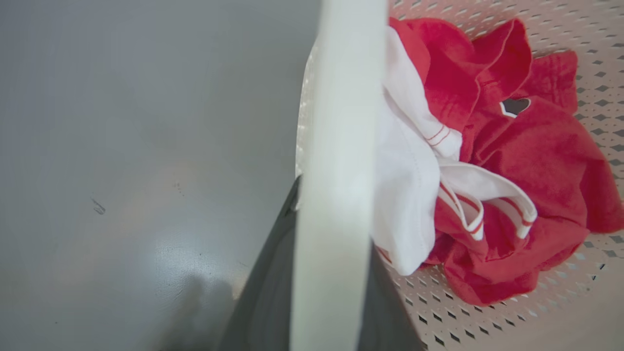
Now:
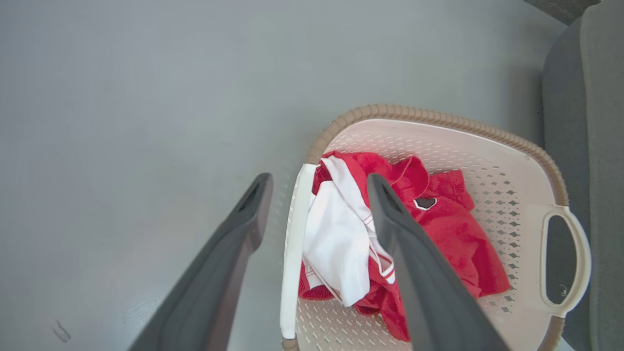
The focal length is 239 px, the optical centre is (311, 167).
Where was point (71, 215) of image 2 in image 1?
[74, 128]
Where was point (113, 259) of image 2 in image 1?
[120, 165]
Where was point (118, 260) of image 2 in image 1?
[125, 165]
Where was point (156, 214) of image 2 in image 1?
[151, 124]
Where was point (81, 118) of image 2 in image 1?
[64, 36]
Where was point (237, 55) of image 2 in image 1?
out of view
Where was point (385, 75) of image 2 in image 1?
out of view
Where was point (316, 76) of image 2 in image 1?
out of view
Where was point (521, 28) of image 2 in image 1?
out of view
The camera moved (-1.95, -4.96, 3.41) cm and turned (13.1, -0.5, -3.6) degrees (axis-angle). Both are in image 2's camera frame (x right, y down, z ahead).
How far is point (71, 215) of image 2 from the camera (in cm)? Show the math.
Same point in image 1: (74, 128)
Lens distortion: too large to triangulate
Depth by eye: about 23.3 cm
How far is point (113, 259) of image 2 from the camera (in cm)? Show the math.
Same point in image 1: (120, 165)
Lens distortion: too large to triangulate
Depth by eye: about 24.0 cm
